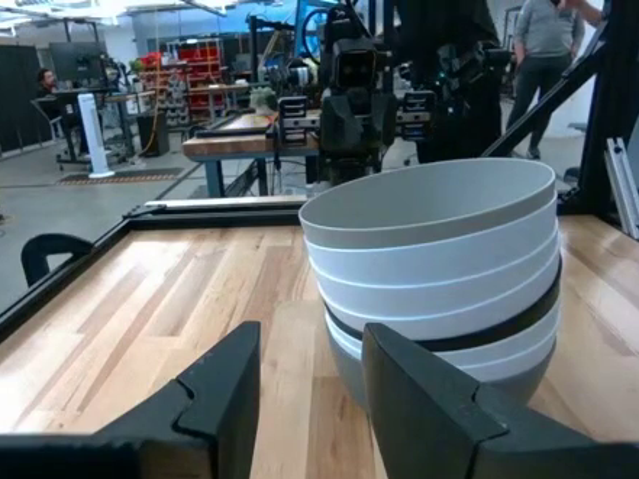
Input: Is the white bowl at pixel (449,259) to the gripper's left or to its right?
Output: Right.
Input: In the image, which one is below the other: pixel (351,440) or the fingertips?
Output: Pixel (351,440).
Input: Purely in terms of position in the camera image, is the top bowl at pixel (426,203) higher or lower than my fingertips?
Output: Higher.
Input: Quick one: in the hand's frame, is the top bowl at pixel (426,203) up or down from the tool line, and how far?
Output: Down 2.5 cm.
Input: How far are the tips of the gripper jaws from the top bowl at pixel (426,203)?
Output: Roughly 28.4 cm.
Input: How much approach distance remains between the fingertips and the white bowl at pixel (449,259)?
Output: Roughly 12.2 cm.
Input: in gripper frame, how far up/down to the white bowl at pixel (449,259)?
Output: Down 2.2 cm.
